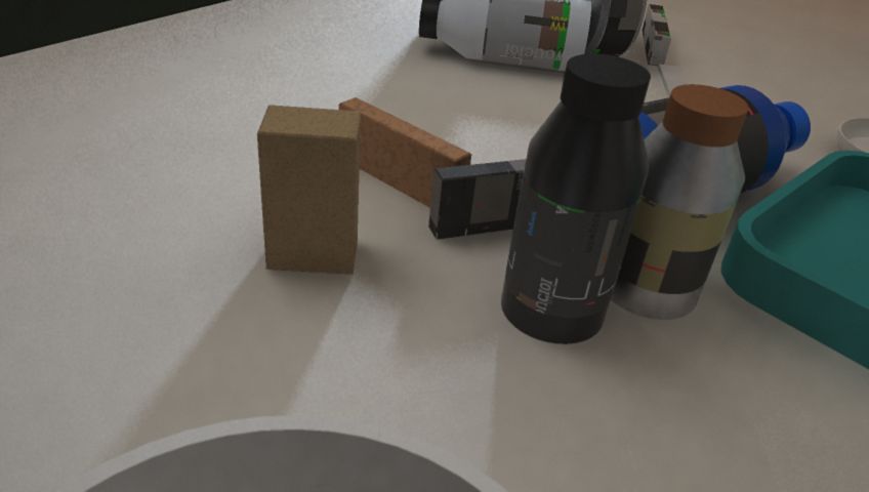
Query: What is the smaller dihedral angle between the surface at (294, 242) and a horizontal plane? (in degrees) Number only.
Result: 90
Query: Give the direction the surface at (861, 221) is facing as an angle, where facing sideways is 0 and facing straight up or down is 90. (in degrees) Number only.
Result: 90
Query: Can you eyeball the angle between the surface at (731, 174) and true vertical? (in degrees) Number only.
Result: 28
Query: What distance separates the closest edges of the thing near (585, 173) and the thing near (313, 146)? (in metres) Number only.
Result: 0.07
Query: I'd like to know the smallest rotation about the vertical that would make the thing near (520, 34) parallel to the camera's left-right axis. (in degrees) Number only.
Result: 8
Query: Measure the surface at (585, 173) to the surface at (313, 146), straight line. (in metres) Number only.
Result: 0.11
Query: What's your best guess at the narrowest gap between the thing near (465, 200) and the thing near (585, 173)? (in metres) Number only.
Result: 0.04
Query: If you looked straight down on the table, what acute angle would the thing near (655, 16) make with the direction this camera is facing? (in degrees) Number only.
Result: 7
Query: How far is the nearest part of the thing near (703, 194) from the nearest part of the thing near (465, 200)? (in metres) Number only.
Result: 0.04
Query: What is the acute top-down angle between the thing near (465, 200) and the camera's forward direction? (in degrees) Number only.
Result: 67
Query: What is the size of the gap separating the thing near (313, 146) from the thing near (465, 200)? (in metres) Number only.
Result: 0.04
